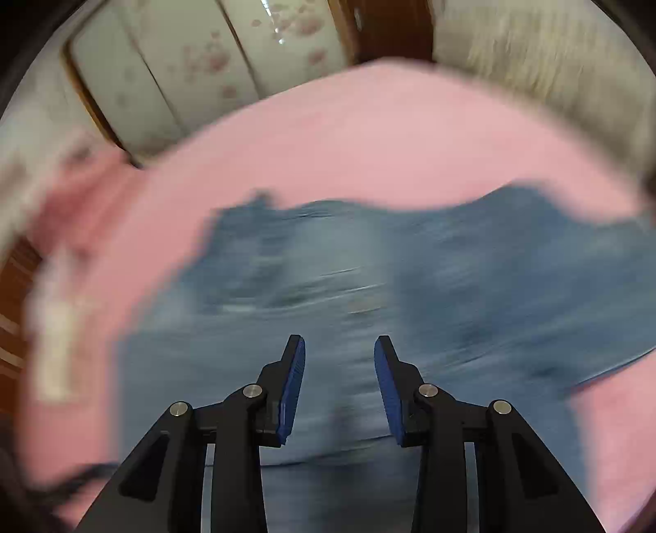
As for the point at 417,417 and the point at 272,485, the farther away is the point at 272,485.
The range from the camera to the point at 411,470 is 13 cm.
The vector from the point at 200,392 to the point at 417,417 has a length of 22 cm.
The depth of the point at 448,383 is 16 cm.
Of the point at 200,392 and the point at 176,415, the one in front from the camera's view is the point at 176,415.
